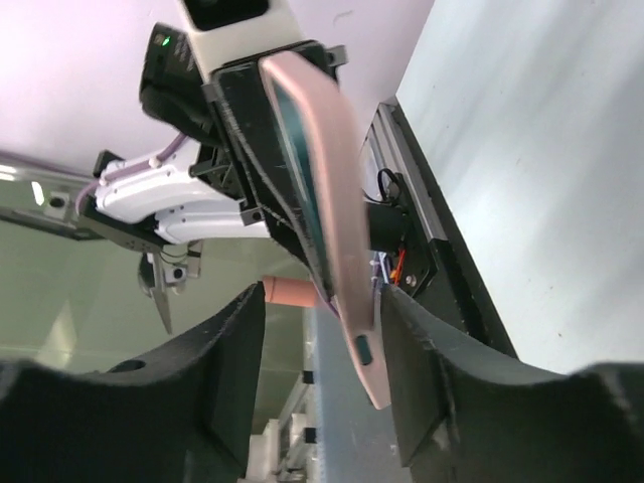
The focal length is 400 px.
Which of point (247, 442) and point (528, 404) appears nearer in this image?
point (528, 404)

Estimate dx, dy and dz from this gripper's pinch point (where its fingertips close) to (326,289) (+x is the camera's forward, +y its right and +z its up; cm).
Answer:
(3.8, 0.1, -0.5)

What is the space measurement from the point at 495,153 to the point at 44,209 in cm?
83.8

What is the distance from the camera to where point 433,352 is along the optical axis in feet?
0.266

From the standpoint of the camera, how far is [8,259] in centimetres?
112.6

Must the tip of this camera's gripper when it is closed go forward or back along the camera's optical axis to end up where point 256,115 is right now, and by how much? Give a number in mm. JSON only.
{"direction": "forward", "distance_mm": 49}

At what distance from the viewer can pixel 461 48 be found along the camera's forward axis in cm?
47.8

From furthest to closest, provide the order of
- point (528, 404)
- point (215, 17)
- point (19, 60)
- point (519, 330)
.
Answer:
point (19, 60) → point (519, 330) → point (215, 17) → point (528, 404)

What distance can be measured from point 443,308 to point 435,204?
151mm

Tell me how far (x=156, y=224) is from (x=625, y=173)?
1.600 ft

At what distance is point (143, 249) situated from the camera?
0.529 m

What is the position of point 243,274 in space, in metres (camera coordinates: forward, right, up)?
(1.013, -0.215, -0.078)

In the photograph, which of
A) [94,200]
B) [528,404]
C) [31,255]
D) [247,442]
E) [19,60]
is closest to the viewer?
[528,404]

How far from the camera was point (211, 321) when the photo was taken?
102 mm

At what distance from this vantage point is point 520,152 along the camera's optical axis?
1.129ft

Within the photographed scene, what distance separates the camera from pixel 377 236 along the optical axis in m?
0.501

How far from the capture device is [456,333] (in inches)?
3.70

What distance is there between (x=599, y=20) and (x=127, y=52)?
637mm

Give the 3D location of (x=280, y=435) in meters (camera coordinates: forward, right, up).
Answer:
(1.000, -0.118, -0.489)

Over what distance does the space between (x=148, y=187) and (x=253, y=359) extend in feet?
1.183

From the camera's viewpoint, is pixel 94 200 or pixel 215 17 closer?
pixel 215 17

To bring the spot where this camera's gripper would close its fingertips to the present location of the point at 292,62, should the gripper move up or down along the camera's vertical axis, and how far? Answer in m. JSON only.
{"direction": "up", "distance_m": 0.079}

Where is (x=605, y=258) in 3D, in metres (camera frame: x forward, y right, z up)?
(0.250, 0.179, -0.009)

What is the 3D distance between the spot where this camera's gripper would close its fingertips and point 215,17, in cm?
15.1

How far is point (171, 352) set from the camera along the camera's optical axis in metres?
0.082

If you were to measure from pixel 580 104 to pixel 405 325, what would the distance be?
0.283m

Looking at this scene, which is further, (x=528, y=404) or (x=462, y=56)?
(x=462, y=56)
